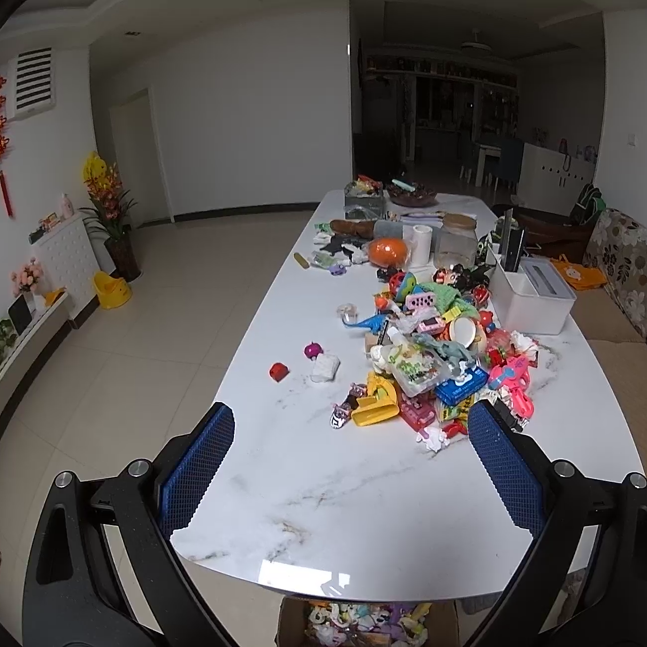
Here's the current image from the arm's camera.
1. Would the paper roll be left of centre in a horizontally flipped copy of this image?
Yes
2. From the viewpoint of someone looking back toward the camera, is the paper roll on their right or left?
Left
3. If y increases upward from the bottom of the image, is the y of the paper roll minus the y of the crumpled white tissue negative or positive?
Positive
